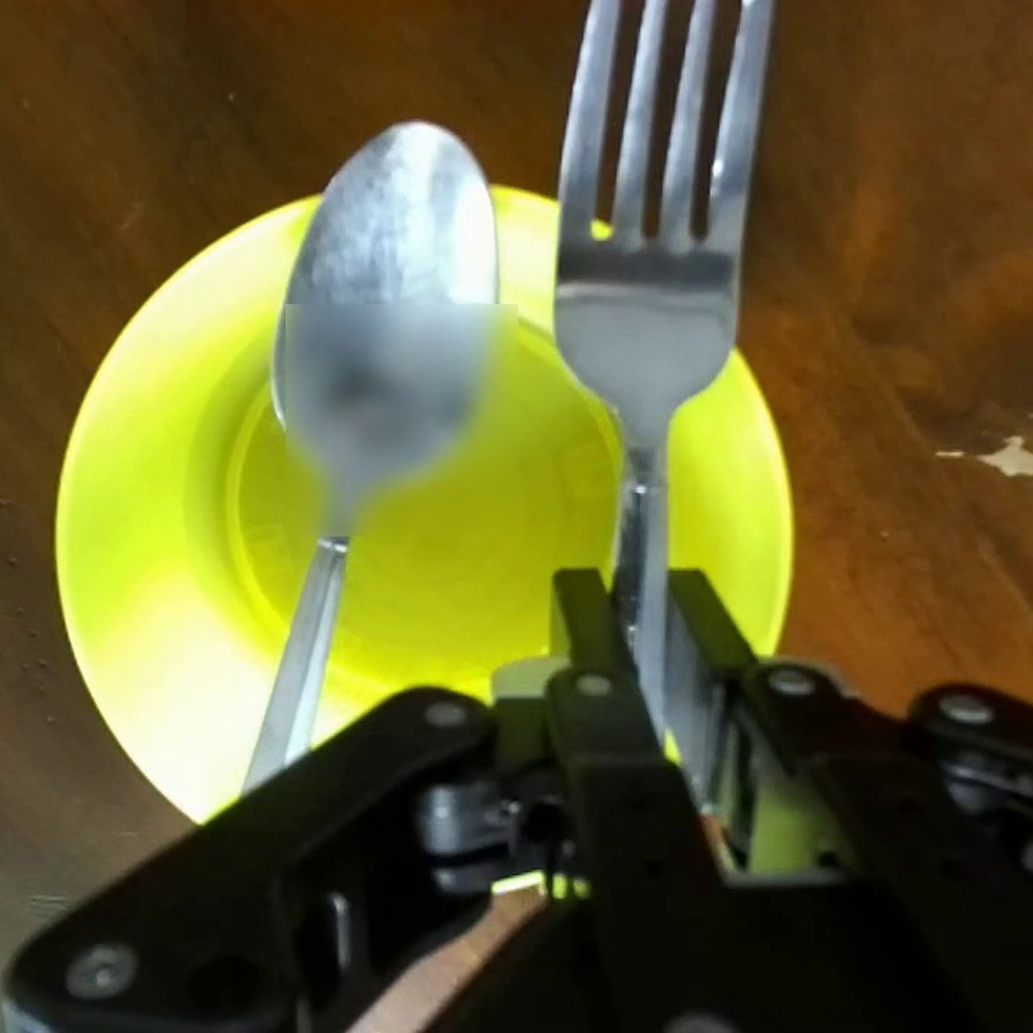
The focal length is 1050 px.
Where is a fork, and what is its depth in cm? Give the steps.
Location: (644, 303)
Opposite edges: (563, 356), (717, 373)
Size in pixels = sqrt((717 - 563)^2 + (373 - 356)^2) = 155 px
Actual size ≈ 2.4 cm
Depth = focal length * actual size / size in pixels = 1050 * 2.4 / 155 = 16.3 cm
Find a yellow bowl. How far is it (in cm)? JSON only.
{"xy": [185, 507], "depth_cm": 20.8}
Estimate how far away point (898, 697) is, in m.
0.230
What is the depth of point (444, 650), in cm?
22.5
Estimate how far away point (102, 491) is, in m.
0.176
